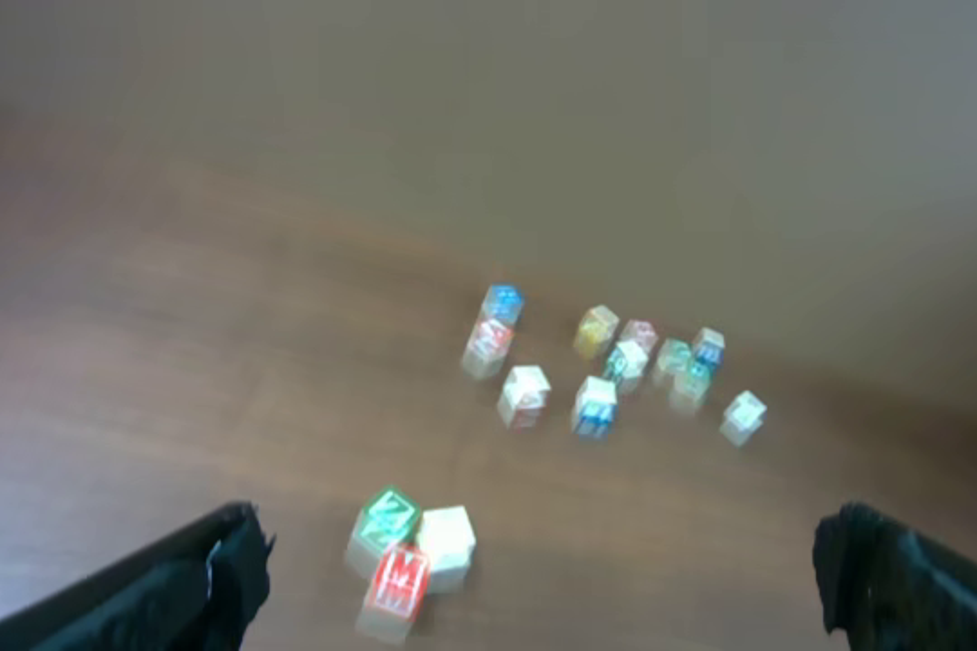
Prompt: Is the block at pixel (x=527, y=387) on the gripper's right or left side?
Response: Left.

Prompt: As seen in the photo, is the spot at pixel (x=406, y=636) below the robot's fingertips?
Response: Yes.

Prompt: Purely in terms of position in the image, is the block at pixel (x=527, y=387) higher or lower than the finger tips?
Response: Higher.

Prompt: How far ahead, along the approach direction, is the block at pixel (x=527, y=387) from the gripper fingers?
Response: Approximately 37.5 cm.

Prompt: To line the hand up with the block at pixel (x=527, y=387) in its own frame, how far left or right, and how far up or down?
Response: Left 2.2 cm, down 20.6 cm.

